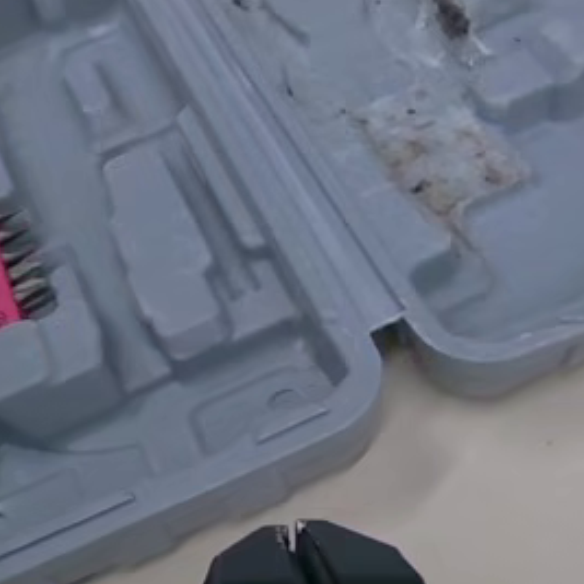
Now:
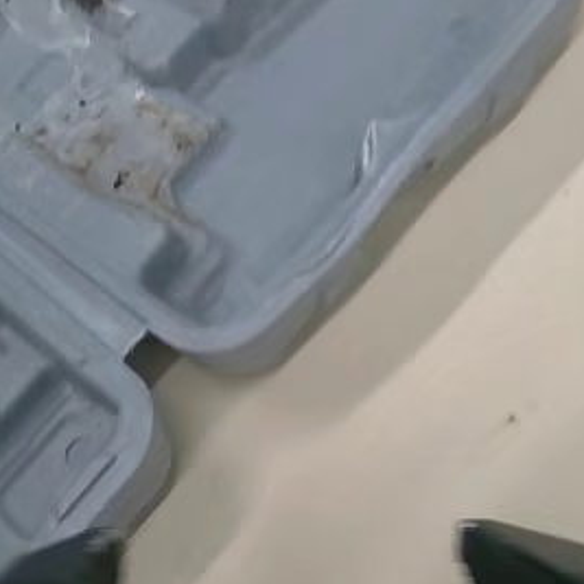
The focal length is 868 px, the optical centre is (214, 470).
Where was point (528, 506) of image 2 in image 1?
out of view
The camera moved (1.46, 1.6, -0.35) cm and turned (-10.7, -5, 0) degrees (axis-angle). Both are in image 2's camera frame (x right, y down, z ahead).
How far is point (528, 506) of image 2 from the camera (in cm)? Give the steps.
Same point in image 1: out of view, so can't triangulate
Depth by eye ~ 15.5 cm
